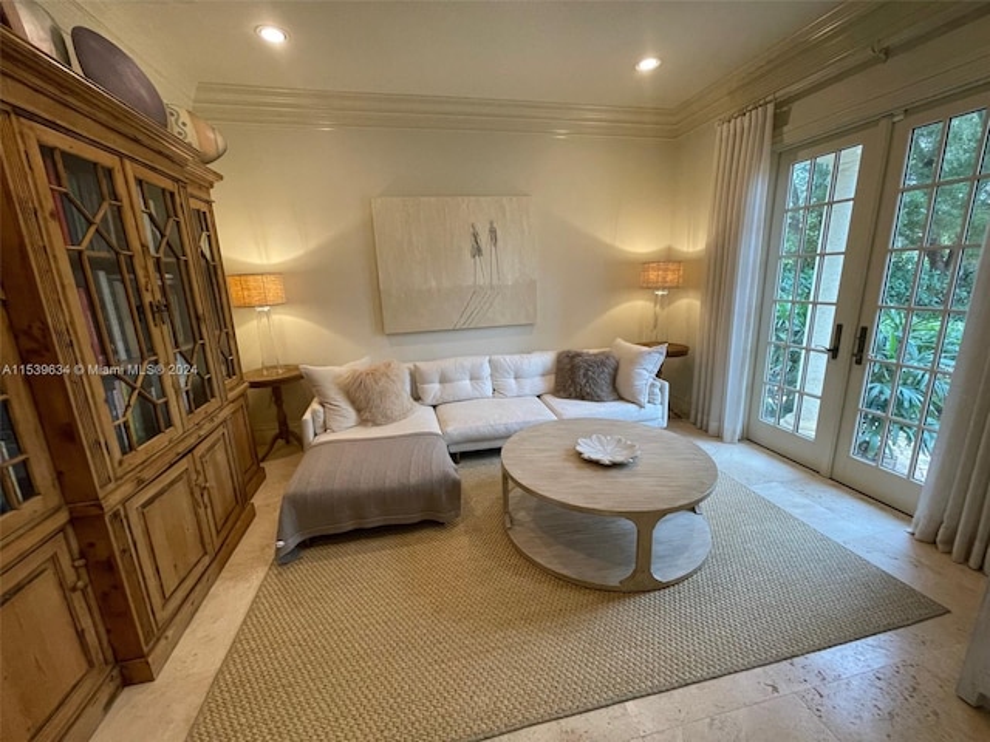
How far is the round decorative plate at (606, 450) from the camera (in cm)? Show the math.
Endpoints: (574, 447), (637, 453)
Real size ≈ 33.7 cm
Size in pixels = √((637 - 574)² + (453 - 447)²) = 63 px
Focal length ≈ 410 px
Depth = focal length · real size / size in pixels = 410 · 33.7 / 63 = 219.3 cm
